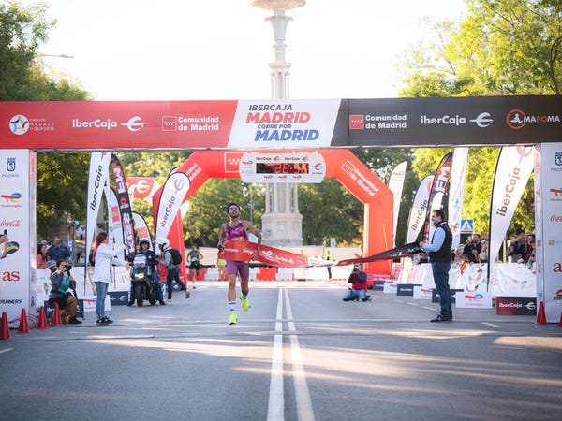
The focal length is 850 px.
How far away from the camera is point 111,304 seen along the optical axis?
2687 cm

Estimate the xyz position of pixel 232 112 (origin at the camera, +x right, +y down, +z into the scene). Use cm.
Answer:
(-104, -210, 1826)

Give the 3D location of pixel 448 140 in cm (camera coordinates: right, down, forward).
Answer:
(355, -148, 1806)

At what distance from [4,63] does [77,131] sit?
60.5 feet

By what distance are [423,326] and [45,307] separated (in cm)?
827

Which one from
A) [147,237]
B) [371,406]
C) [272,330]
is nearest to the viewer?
[371,406]

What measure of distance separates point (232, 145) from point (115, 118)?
8.39 feet

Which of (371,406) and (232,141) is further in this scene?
(232,141)

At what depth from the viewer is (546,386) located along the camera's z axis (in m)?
8.57

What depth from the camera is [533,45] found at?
111ft

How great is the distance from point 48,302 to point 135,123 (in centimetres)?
443

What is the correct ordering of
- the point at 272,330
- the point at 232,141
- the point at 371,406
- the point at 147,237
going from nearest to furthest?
the point at 371,406 < the point at 272,330 < the point at 232,141 < the point at 147,237

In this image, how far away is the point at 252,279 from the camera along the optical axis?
55.1 m

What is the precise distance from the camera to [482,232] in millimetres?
30204

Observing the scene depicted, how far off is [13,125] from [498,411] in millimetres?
13551

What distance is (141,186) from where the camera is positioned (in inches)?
1709

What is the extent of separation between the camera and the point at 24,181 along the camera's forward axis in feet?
58.6

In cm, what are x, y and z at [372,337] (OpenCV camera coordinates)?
(147, 204, 1366)

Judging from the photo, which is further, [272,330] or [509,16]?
[509,16]

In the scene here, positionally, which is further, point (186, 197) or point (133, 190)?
point (133, 190)

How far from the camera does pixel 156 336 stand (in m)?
14.6

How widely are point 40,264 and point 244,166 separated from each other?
774cm

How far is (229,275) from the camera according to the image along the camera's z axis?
15.3 meters
